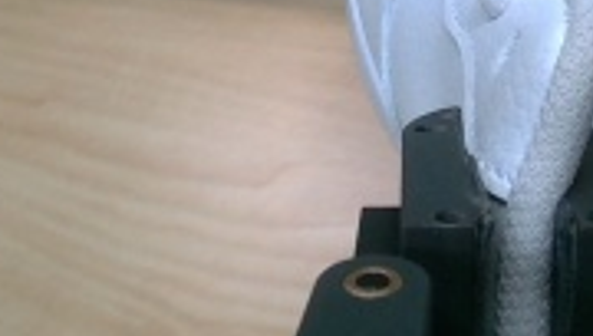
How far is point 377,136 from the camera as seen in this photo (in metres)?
0.269

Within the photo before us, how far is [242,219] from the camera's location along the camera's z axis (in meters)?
0.279

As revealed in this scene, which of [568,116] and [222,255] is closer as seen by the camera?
[568,116]

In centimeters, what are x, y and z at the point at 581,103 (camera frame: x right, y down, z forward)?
(3.6, -0.8, 8.6)

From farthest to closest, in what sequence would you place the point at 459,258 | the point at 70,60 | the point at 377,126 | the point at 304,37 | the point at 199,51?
1. the point at 70,60
2. the point at 199,51
3. the point at 304,37
4. the point at 377,126
5. the point at 459,258

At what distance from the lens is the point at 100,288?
0.964 feet

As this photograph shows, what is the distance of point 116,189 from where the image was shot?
0.311 m

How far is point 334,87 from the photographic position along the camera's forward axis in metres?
0.286

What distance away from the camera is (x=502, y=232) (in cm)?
8.5

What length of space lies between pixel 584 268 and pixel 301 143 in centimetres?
21.1

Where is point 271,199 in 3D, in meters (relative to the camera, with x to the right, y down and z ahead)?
(-0.008, 0.011, 0.277)

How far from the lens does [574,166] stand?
85 mm

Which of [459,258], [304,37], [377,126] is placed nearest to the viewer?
[459,258]

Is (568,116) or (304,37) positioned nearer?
(568,116)

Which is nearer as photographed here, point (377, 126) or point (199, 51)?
point (377, 126)

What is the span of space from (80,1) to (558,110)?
0.323 meters

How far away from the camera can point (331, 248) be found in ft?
0.849

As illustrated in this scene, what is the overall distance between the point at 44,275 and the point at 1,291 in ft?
0.064

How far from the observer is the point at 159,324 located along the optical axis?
0.276 m

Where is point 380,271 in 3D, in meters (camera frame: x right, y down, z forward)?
(0.009, 0.011, 0.073)

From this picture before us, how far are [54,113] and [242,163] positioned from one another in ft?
0.338

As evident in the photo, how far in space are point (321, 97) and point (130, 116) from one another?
88mm

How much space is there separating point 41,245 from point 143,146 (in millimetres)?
56
